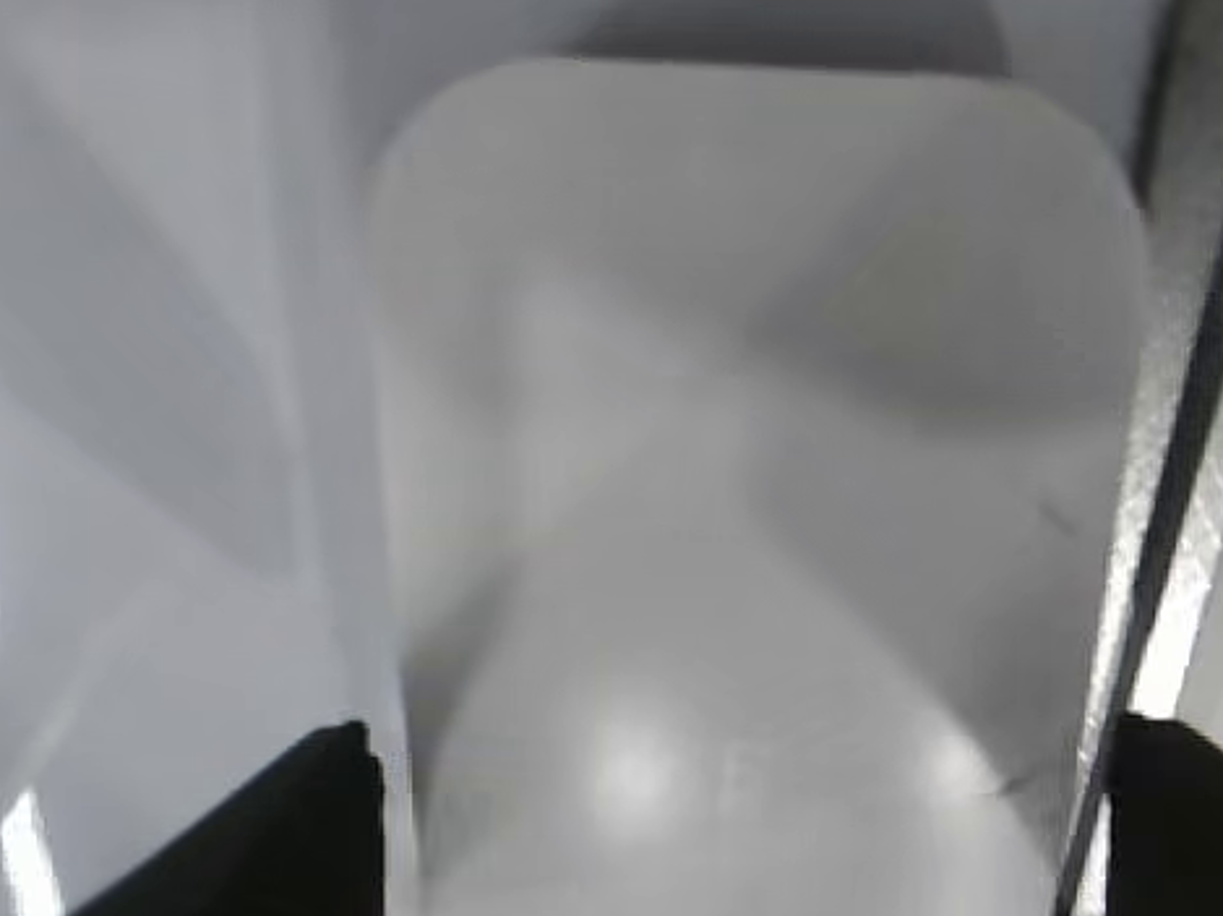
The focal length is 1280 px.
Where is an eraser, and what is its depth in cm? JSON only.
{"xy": [747, 614], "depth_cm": 11.7}
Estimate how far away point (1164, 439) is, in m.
0.152
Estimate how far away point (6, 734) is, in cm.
18.2
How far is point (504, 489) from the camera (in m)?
0.111
